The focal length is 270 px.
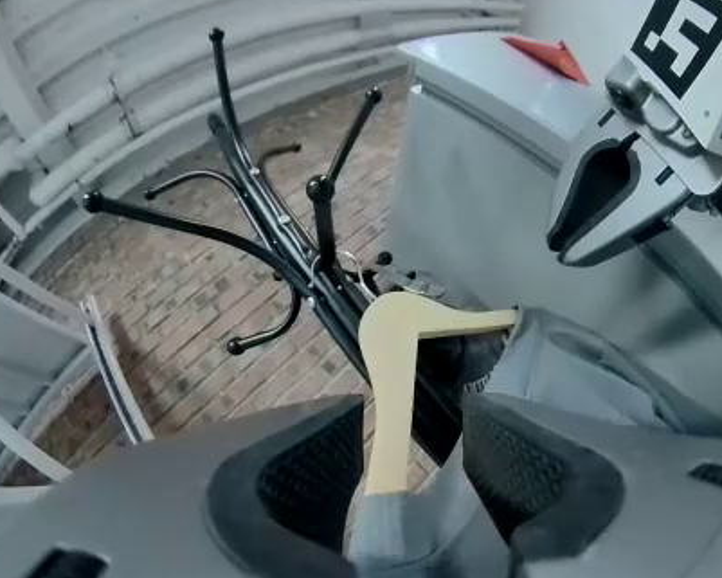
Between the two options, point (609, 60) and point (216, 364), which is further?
point (609, 60)

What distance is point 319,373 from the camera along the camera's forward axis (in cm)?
72.3

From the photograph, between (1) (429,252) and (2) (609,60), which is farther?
(2) (609,60)

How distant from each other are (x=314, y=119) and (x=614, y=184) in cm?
136.2

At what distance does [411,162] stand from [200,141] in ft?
3.86

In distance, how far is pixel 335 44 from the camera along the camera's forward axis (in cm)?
110.2

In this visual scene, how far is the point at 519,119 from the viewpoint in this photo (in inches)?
9.67

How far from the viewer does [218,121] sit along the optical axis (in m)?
0.40

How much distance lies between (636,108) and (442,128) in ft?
0.99

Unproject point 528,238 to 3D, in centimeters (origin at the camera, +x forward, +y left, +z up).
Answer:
(36.2, -25.6, 7.6)

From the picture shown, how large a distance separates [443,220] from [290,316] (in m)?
0.34

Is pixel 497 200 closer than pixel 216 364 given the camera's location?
Yes

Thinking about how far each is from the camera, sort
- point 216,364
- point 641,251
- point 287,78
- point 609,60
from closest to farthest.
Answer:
1. point 641,251
2. point 216,364
3. point 287,78
4. point 609,60

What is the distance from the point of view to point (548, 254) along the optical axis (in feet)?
1.14

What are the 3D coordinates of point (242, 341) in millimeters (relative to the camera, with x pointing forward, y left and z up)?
(314, 139, -62)

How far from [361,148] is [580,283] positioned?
1.04 metres

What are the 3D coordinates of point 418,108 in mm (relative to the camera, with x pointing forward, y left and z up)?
(360, -81, 279)

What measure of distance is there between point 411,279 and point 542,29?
3513mm

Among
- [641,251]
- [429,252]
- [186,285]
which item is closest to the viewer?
[641,251]

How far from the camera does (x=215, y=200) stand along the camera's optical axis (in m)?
0.97

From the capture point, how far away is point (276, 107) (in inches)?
48.78

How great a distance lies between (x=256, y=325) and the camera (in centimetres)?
77.9

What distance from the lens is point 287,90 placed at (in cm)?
119.7
